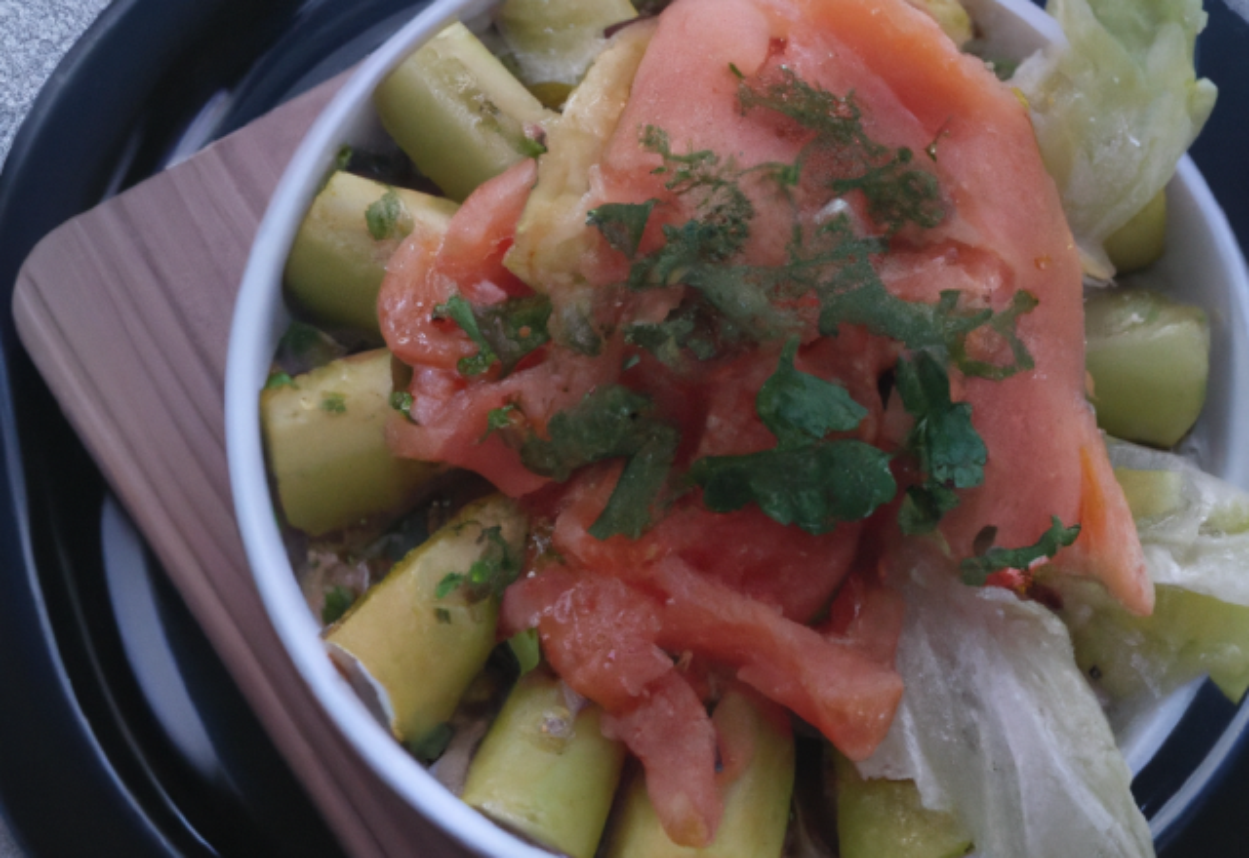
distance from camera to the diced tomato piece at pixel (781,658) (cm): 18.7
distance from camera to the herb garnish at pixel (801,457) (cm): 18.1
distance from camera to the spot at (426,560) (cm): 19.4
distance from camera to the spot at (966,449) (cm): 18.3
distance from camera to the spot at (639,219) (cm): 18.1
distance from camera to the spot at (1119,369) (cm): 21.8
